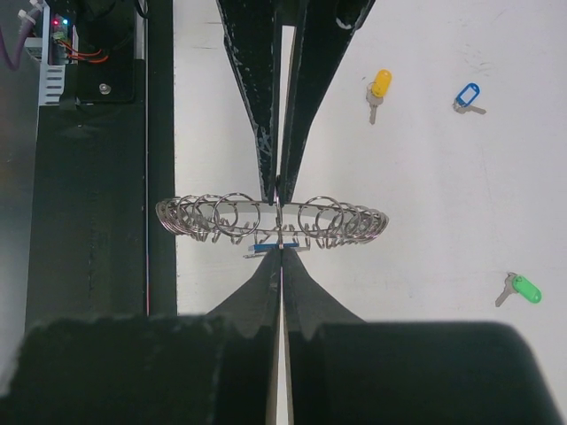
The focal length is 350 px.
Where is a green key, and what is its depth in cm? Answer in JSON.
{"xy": [523, 285], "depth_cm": 47.6}
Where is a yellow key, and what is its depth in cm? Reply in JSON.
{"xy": [383, 80], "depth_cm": 49.9}
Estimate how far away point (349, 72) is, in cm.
50.6
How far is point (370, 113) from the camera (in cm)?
49.8
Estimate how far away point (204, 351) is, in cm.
3.2
